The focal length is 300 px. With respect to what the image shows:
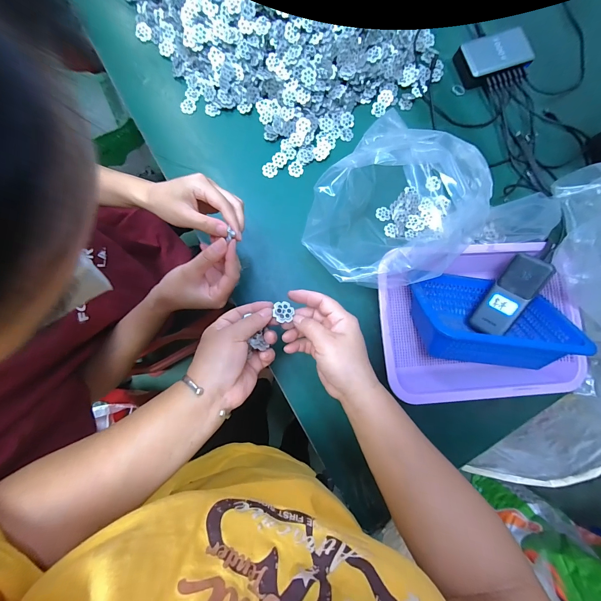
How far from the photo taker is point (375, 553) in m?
0.21

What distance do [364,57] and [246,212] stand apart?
0.32 meters

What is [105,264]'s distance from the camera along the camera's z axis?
412 mm

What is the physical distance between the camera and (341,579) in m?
0.18

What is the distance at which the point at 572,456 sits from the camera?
616 millimetres

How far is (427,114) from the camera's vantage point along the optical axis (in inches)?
21.39

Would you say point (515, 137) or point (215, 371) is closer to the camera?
point (215, 371)

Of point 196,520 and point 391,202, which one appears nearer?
point 196,520

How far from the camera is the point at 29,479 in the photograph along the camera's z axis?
0.22m

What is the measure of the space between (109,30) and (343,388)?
0.70m

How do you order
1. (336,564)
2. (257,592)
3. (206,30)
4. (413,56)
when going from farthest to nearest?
(413,56), (206,30), (336,564), (257,592)

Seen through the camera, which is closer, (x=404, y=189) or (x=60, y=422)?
(x=60, y=422)

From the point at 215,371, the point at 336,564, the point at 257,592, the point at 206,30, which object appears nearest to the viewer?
the point at 257,592

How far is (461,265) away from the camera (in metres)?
0.53

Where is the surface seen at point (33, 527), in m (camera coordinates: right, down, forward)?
(-0.179, 0.152, 0.197)

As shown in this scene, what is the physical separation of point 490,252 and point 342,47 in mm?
398

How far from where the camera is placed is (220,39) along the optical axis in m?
0.47

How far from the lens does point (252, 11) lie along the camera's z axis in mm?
451

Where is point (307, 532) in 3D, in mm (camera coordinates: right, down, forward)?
(5, 165, 211)

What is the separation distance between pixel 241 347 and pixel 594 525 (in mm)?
1523

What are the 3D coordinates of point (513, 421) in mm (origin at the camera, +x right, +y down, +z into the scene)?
(363, 206, 502)

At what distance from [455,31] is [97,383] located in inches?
33.76

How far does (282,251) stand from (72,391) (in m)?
0.34
